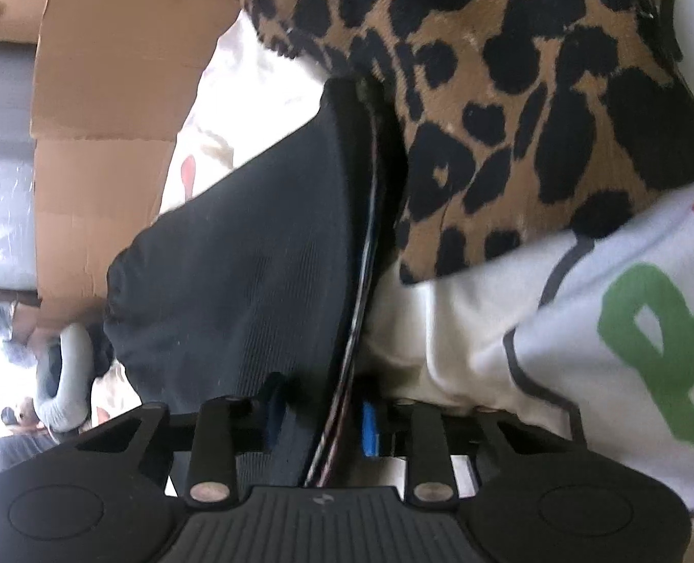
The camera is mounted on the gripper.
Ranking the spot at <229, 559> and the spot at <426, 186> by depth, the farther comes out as the spot at <426, 186>.
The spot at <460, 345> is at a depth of 3.8 inches.
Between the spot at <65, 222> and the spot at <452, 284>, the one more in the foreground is the spot at <452, 284>.
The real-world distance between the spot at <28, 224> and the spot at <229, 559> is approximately 28.2 inches.
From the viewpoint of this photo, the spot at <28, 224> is 19.0 inches away.
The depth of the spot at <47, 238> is 19.5 inches.
